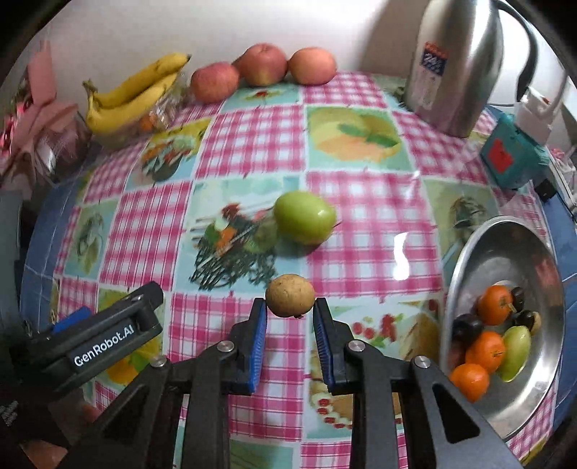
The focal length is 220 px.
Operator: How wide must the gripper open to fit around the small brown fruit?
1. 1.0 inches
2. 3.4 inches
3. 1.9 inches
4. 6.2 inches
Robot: 1
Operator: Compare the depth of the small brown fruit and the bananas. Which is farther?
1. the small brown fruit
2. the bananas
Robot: 2
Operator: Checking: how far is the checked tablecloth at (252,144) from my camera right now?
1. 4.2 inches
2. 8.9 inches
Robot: 2
